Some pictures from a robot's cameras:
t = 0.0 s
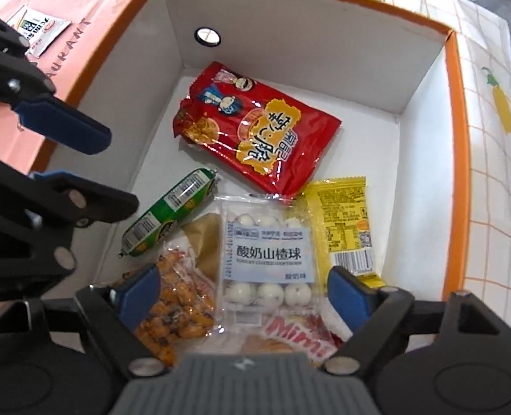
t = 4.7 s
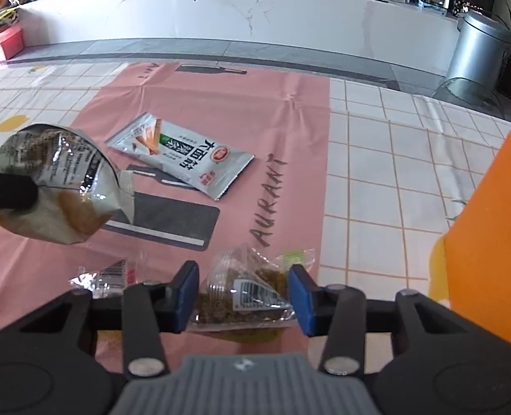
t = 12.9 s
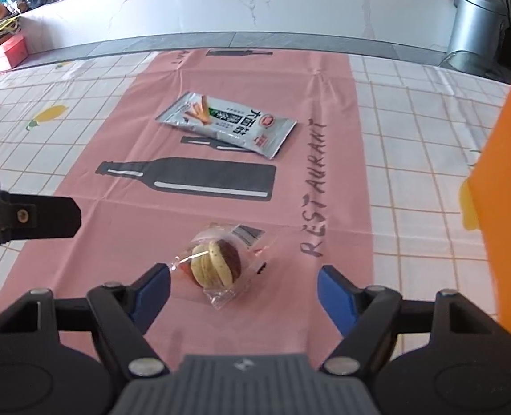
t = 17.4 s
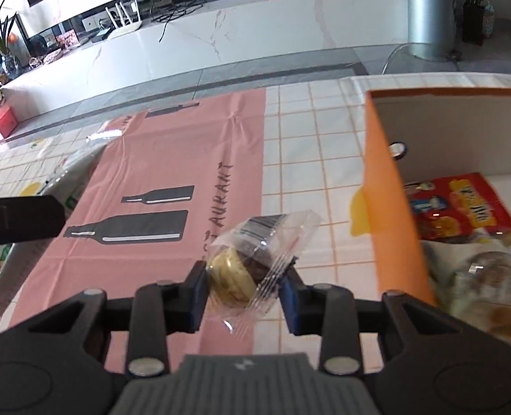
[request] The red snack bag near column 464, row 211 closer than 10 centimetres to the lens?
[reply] no
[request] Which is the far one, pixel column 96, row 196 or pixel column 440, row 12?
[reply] pixel column 440, row 12
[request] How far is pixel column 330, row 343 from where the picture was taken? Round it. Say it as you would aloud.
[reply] seven centimetres
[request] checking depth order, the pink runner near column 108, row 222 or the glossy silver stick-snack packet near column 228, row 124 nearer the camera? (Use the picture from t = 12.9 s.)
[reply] the pink runner
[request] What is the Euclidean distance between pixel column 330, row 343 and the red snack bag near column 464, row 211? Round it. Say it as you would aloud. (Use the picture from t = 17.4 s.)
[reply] twenty-seven centimetres
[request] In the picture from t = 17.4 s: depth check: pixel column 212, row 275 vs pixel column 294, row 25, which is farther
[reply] pixel column 294, row 25
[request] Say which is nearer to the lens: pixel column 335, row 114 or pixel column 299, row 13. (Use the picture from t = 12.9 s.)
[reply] pixel column 335, row 114
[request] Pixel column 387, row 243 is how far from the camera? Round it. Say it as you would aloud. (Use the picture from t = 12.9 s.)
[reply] twenty-four centimetres
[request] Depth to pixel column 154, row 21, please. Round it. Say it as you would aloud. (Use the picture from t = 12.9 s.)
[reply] one hundred forty-eight centimetres
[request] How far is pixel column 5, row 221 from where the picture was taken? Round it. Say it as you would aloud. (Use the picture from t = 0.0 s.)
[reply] seven centimetres
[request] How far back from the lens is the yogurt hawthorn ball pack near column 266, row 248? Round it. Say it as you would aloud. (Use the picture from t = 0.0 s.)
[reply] twenty centimetres
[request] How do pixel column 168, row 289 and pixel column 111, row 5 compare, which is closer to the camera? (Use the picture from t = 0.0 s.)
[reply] pixel column 168, row 289
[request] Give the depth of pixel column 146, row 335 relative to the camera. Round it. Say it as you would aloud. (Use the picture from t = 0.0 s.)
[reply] twenty-one centimetres
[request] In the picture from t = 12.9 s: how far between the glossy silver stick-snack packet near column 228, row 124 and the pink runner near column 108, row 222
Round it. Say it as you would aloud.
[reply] fifteen centimetres
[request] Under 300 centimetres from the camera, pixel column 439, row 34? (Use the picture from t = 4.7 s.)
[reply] yes
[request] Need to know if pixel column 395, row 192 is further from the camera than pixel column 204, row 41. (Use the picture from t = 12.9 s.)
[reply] no
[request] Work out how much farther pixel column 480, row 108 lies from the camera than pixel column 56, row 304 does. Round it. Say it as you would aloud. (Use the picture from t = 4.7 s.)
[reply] one hundred fifteen centimetres
